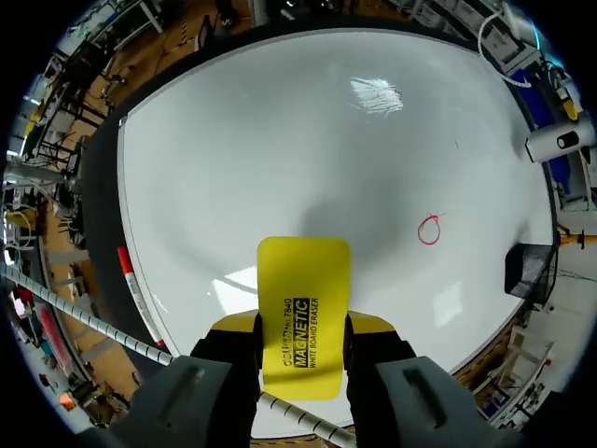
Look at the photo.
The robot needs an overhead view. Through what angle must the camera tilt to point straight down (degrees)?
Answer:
2°.
